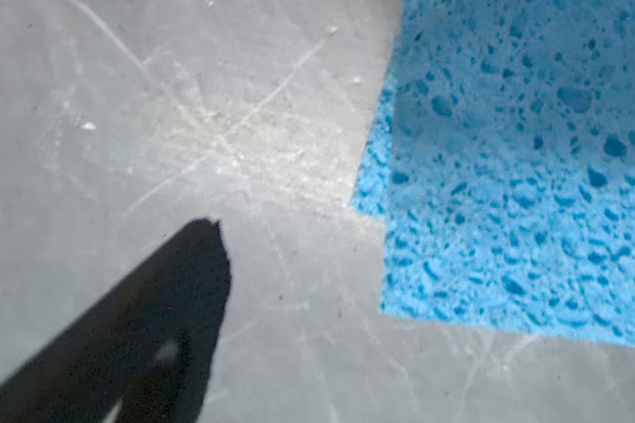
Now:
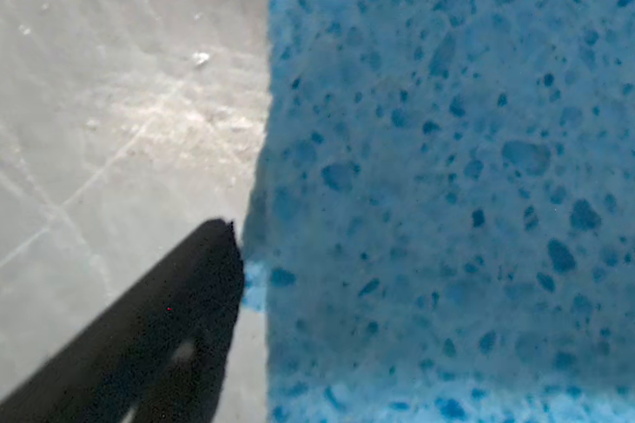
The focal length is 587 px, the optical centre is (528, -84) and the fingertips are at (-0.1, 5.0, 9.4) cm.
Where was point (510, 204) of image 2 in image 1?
[561, 134]
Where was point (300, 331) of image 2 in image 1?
[410, 218]
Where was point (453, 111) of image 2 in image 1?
[524, 63]
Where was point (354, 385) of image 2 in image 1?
[445, 261]
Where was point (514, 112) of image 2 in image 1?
[567, 66]
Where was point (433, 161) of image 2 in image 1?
[508, 99]
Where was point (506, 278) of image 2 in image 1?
[557, 189]
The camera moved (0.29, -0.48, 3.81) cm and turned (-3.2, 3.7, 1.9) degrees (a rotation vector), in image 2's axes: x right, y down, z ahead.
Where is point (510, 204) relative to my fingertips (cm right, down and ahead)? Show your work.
In image 1: (561, 134)
Lens distortion: small
Without the rotation = (561, 134) rotated by (3.2, -3.7, -1.9) degrees = (529, 96)
Disparity in y = 96 − 204 = -108 px
Pixels from centre = 96 − (-84) = 180 px
Depth = (focal length × move down − pixels from centre × move ahead) ÷ disparity = (587 × (-0.48) − 180 × 3.81) ÷ (-108) = (-281.76 − 685.8) ÷ (-108) = -967.56 ÷ (-108) = 9.0 cm
Right of the camera ≈ -0.3 cm
Down from the camera ≈ 4.1 cm
Offset = (right, down, depth) − fingertips = (-0.3, 4.1, 9.0) − (-0.1, 5.0, 9.4) = (-0.2, -0.9, -0.4) cm
Between the fingers? maybe
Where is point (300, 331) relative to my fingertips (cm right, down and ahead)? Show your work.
In image 1: (410, 218)
Lens distortion: small
Without the rotation = (410, 218) rotated by (3.2, -3.7, -1.9) degrees = (383, 186)
Disparity in y = 186 − 331 = -145 px
Pixels from centre = 186 − (-84) = 270 px
Depth = (focal length × move down − pixels from centre × move ahead) ÷ disparity = (587 × (-0.48) − 270 × 3.81) ÷ (-145) = (-281.76 − 1028.7) ÷ (-145) = -1310.46 ÷ (-145) = 9.0 cm
Right of the camera ≈ -3.5 cm
Down from the camera ≈ 6.0 cm
Offset = (right, down, depth) − fingertips = (-3.5, 6.0, 9.0) − (-0.1, 5.0, 9.4) = (-3.4, 1.0, -0.4) cm
Between the fingers? maybe
